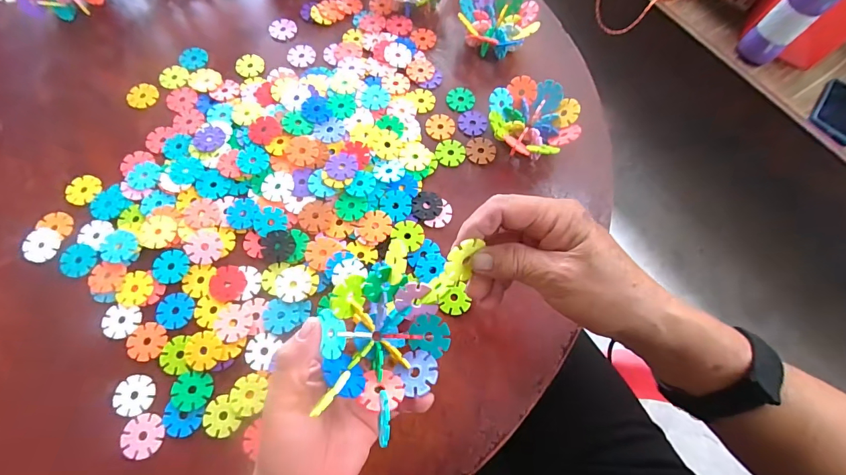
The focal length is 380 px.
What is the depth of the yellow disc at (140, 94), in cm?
42.7
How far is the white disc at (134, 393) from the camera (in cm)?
32.0
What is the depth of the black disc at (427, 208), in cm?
38.2
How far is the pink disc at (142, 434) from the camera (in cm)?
30.9
